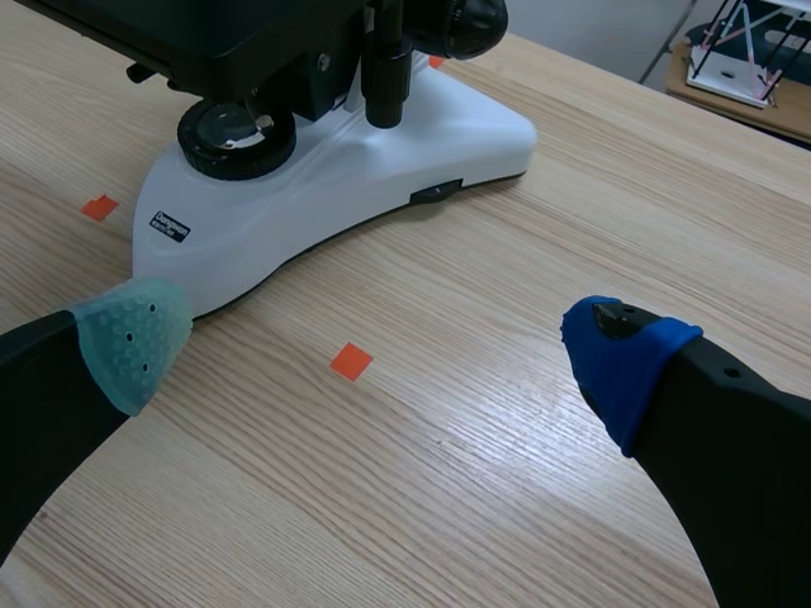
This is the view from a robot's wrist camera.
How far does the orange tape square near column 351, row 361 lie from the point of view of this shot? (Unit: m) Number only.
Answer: 0.301
